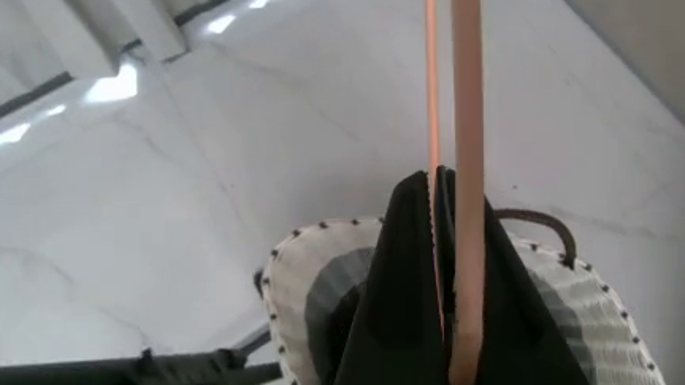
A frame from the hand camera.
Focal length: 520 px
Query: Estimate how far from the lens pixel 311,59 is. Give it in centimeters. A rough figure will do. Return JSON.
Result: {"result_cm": 119}
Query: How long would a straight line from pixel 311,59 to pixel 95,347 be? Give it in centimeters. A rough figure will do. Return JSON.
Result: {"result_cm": 75}
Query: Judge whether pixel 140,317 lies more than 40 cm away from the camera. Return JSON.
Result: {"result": true}
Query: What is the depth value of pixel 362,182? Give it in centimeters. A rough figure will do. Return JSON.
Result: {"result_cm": 111}
